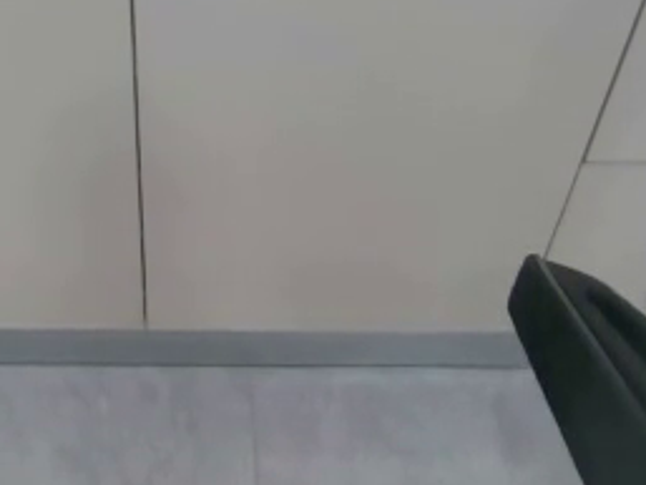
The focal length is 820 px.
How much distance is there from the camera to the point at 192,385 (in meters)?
0.964

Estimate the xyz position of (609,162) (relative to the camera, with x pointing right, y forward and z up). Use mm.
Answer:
(254, 817, 70)

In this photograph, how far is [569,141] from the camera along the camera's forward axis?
79.5 cm

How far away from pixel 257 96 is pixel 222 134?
0.047 m

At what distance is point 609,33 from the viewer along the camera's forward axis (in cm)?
73.2

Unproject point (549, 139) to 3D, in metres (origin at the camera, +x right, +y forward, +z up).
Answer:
(0.195, 0.792, 0.089)

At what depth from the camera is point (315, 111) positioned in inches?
28.95

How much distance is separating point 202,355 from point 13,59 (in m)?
0.449

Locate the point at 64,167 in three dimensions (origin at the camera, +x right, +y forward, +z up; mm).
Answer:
(-239, 733, 72)

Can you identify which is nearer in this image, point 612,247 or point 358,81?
point 358,81

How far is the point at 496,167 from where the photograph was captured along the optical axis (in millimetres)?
801

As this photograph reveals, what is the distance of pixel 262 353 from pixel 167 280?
199 mm

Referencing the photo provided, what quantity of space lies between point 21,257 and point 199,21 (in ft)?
1.008

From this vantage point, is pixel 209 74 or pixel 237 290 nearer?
pixel 209 74

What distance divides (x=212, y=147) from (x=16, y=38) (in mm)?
195

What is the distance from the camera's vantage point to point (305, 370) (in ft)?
3.315

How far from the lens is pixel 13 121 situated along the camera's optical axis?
2.281 ft

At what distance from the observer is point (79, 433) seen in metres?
0.886

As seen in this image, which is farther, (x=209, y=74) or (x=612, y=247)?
(x=612, y=247)

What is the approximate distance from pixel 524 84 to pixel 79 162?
0.392 m

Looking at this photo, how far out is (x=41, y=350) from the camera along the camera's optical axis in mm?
941
